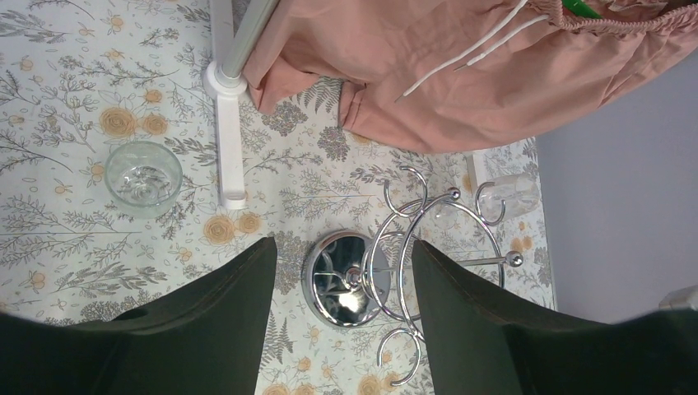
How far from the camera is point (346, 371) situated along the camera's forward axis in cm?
52.4

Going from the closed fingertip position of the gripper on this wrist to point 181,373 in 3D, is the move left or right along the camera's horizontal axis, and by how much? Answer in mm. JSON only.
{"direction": "left", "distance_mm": 29}

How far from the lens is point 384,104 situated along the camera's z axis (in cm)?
57.9

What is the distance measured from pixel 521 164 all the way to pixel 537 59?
467mm

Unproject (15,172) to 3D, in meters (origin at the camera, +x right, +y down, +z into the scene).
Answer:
(-0.366, -0.032, 0.382)

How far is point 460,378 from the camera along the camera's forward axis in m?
0.088

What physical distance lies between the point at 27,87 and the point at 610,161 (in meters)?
1.036

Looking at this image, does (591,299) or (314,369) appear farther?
(591,299)

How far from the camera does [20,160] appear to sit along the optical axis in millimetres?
387

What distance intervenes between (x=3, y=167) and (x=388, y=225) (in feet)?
1.656

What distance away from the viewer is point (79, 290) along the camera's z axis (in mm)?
390

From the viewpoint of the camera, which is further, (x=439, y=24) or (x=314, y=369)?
(x=314, y=369)

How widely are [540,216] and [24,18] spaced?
0.962 metres

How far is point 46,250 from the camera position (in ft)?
1.255

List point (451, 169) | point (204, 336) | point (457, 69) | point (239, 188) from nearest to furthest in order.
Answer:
point (204, 336), point (457, 69), point (239, 188), point (451, 169)

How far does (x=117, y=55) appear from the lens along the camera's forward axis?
0.453 m

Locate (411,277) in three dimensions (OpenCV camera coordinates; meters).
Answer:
(0.105, 0.133, 0.613)

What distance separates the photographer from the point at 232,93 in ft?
1.616

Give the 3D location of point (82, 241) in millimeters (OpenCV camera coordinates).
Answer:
(-306, 46, 400)

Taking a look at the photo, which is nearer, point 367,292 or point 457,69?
point 457,69

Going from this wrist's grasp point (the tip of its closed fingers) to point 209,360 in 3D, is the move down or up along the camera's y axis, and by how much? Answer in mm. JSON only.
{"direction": "down", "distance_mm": 17}

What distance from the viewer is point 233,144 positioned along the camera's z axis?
48.6cm

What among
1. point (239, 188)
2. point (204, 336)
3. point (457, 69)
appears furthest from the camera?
point (239, 188)

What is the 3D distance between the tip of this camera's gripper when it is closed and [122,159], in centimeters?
34.0

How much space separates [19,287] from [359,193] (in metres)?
0.439

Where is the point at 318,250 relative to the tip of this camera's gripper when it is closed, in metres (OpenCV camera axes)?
(-0.046, 0.054, 0.373)

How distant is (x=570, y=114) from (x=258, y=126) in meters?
0.447
